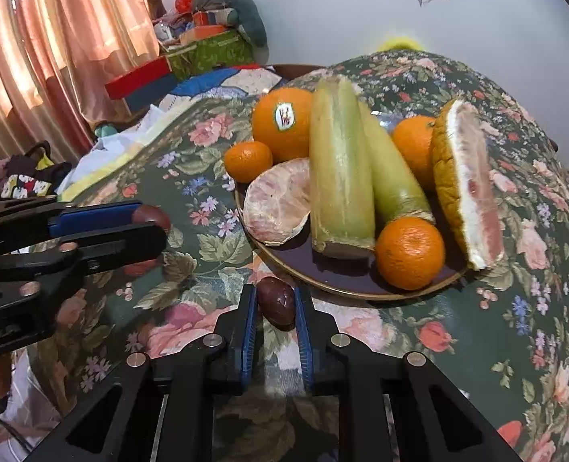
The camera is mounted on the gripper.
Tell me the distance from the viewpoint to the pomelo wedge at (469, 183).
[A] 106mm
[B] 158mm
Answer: A
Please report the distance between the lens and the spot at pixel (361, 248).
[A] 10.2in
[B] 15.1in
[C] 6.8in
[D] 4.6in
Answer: D
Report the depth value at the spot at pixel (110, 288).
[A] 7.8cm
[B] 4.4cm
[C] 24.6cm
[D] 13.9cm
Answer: D
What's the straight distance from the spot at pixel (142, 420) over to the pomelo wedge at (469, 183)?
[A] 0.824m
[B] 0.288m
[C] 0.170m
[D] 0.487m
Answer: C
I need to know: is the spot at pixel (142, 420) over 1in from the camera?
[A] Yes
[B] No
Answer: A
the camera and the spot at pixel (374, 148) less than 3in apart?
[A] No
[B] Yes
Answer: A
